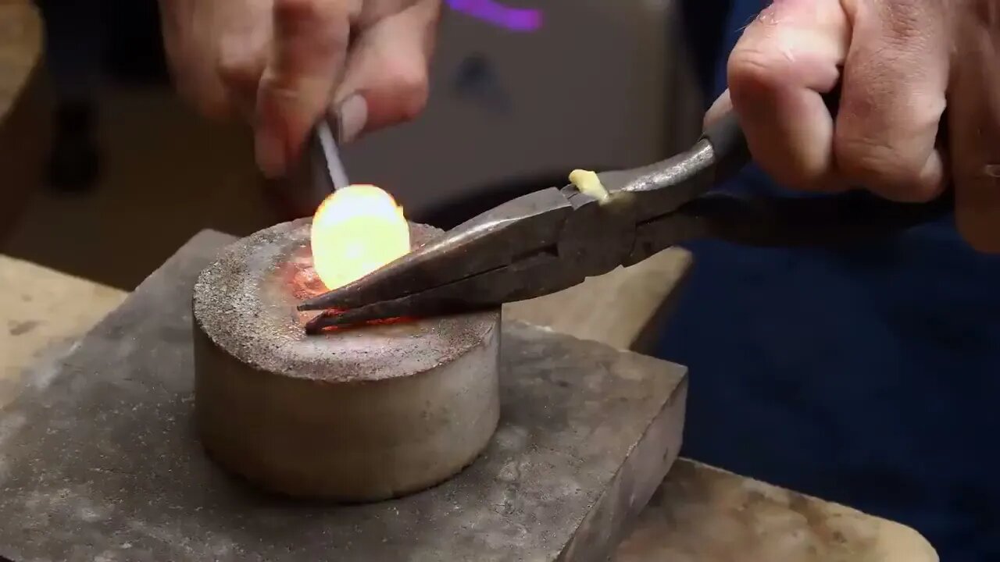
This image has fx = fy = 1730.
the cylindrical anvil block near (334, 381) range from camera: 16 inches
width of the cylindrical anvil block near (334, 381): 3 inches
